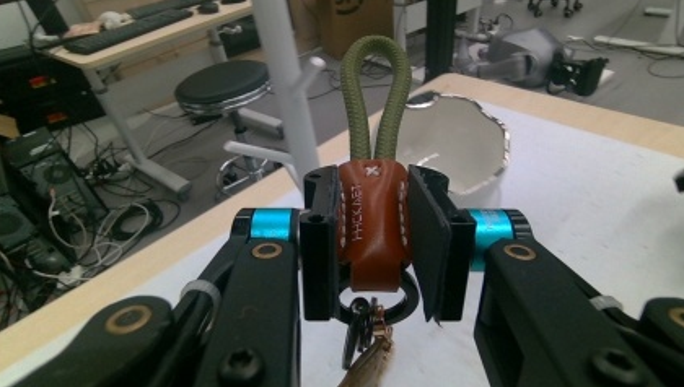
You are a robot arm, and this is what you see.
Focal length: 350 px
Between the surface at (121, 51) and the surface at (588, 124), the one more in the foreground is the surface at (588, 124).
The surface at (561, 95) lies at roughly 181 centimeters from the camera.
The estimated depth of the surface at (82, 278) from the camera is 120 centimeters.
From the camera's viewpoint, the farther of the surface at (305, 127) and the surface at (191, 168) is the surface at (191, 168).
